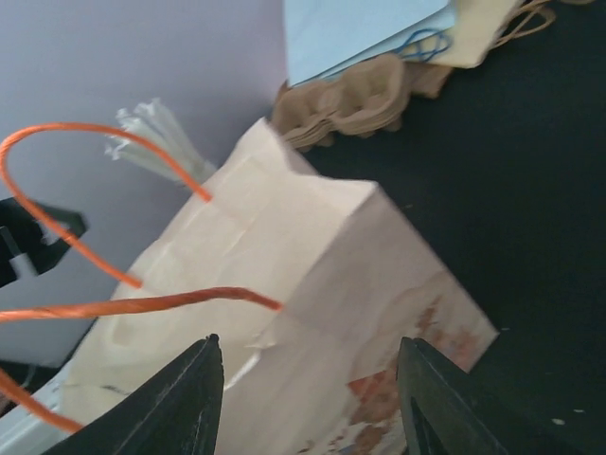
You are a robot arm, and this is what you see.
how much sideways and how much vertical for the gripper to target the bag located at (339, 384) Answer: Right: 0.7 inches / down: 3.3 inches
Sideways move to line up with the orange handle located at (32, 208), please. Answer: Left: 8.3 inches
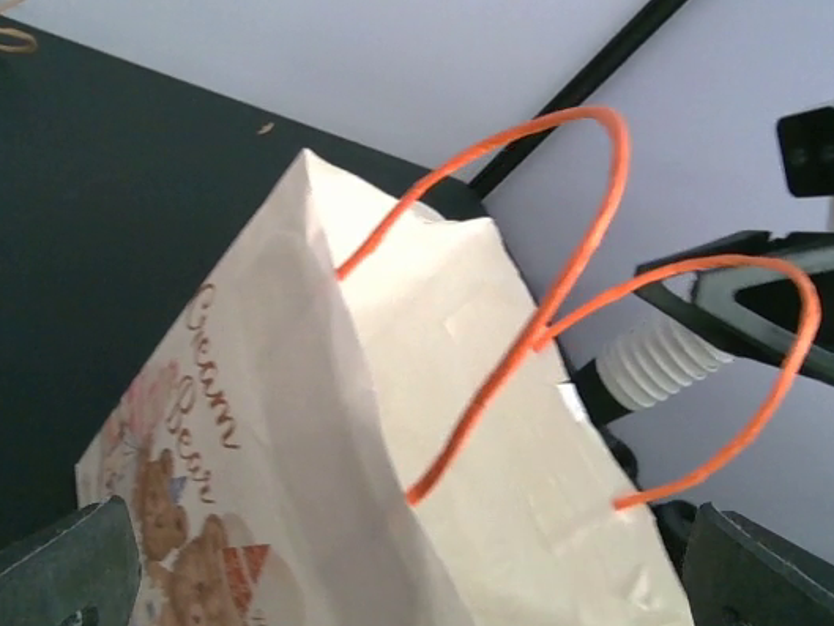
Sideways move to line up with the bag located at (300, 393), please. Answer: Left: 1.4 inches
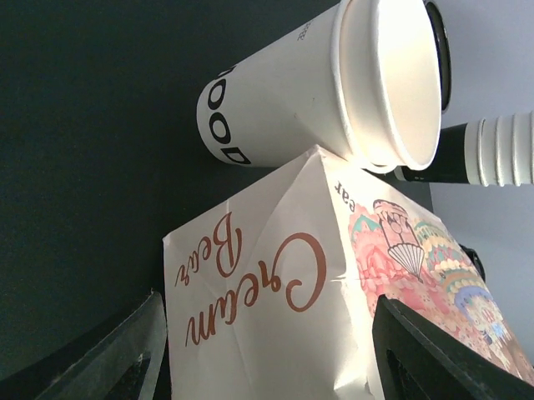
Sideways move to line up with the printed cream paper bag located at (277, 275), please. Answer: Right: 0.1 inches
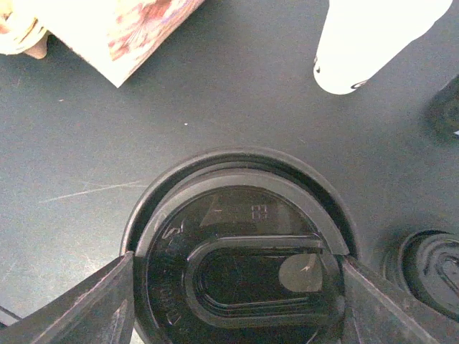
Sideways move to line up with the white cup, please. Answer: Right: 4.2 inches
